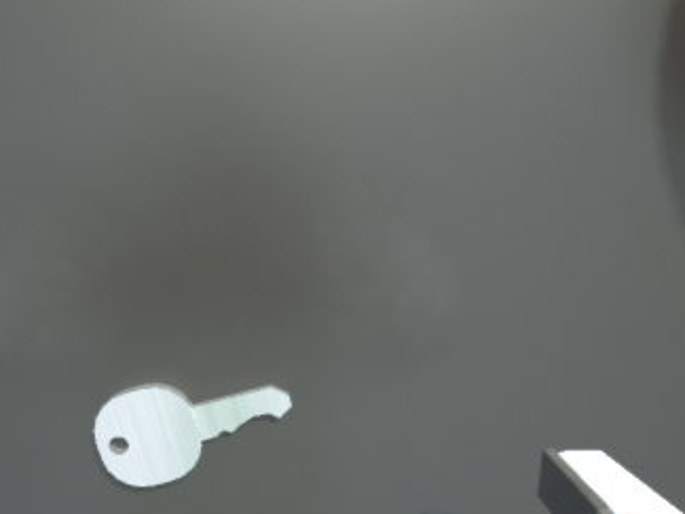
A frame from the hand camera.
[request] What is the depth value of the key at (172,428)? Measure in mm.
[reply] 126 millimeters.
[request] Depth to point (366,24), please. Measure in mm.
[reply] 124 millimeters.
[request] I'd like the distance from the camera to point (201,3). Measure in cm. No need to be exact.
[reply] 12 centimeters.
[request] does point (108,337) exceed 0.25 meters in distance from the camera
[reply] No.
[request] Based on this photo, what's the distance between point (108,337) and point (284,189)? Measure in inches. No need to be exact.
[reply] 2 inches.
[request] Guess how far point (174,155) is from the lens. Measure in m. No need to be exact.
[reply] 0.12 meters.
